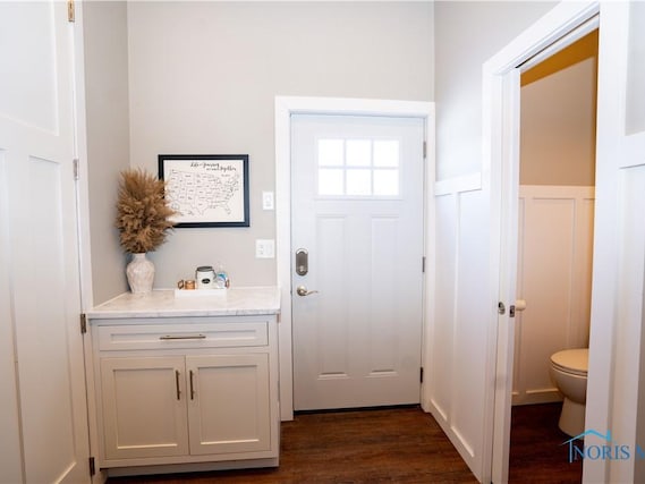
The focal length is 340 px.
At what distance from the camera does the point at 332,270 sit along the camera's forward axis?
2236mm

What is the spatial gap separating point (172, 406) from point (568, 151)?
2797 mm

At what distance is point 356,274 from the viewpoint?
225 centimetres

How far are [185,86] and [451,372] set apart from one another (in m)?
2.33

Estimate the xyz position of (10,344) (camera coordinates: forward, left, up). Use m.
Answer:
(1.16, 1.05, -0.34)

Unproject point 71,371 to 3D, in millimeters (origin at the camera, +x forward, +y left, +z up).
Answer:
(1477, 1083, -559)

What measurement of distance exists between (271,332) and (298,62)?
162 centimetres

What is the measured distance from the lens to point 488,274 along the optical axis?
1589 millimetres

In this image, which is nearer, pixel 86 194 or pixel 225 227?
pixel 86 194

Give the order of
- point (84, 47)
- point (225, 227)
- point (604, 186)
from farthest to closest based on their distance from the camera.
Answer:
1. point (225, 227)
2. point (84, 47)
3. point (604, 186)

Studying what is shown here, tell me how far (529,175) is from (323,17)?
5.47 ft

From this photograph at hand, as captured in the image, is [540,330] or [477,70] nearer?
[477,70]

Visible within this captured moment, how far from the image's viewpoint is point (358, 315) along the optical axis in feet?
7.45

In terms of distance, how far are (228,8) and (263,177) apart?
1.02 metres

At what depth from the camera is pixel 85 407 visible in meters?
1.56

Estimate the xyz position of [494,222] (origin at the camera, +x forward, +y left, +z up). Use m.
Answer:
(1.55, -0.79, 0.09)

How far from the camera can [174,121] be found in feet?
6.75

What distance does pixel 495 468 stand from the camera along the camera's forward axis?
5.29 ft

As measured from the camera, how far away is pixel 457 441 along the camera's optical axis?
1886mm

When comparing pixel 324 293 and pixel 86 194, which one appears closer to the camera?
pixel 86 194

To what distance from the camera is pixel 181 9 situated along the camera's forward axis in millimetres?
2012

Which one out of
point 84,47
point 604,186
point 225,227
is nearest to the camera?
point 604,186

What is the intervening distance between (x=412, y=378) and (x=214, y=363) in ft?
4.55
